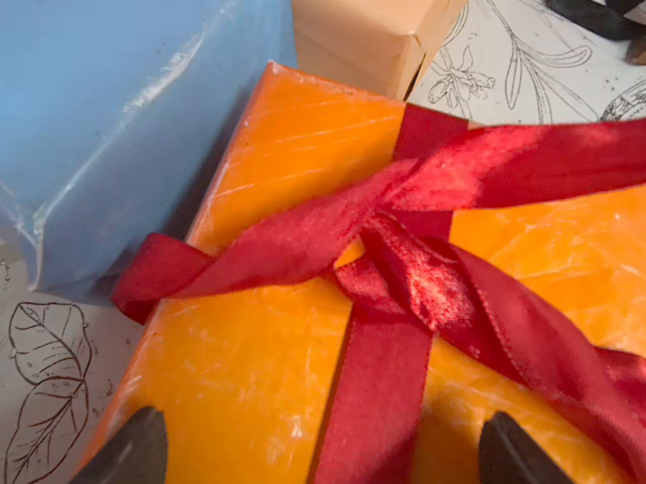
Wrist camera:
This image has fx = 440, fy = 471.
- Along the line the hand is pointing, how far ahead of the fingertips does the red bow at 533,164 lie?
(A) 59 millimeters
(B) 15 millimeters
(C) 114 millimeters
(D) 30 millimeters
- D
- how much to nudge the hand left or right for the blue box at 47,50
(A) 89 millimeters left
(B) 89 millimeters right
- A
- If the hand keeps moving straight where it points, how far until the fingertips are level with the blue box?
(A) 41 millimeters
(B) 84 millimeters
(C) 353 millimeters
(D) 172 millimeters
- B
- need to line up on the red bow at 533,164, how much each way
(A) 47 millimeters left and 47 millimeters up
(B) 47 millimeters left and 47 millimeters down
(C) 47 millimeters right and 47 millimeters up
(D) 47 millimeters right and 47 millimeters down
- C
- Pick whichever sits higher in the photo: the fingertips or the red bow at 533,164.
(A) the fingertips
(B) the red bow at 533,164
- B
